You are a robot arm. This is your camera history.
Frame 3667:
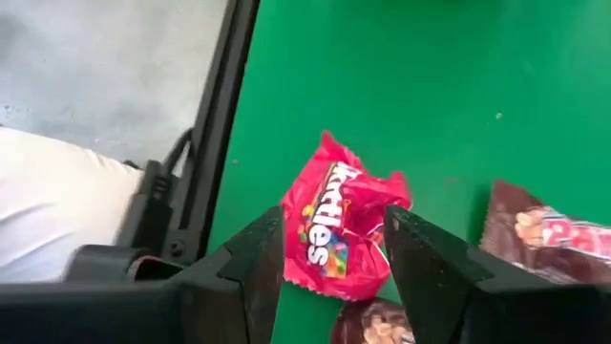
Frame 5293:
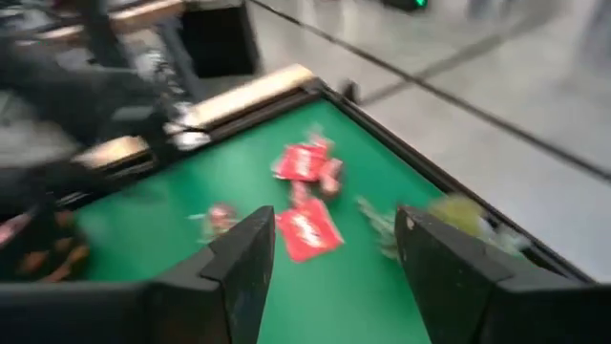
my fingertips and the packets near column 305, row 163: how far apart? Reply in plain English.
From the end effector fingertips to the packets near column 305, row 163 it is 0.409 m.

